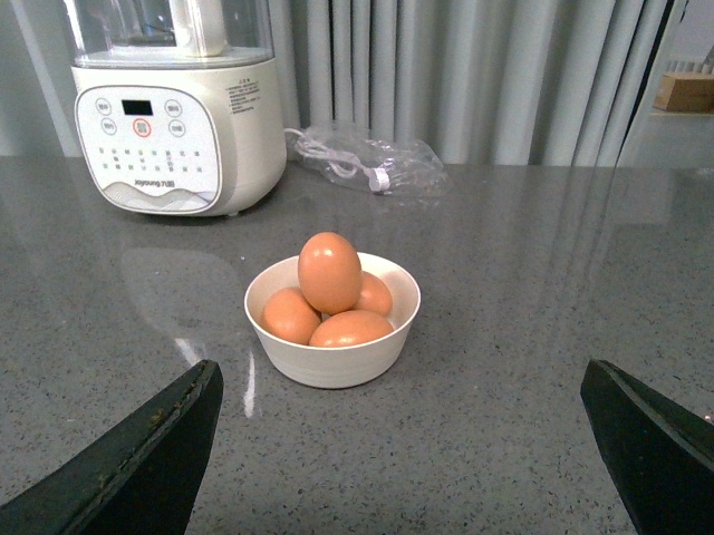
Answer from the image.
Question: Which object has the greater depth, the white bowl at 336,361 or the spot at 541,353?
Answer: The spot at 541,353

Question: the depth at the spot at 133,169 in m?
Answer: 0.461 metres

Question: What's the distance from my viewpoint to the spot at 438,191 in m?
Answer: 0.588 metres

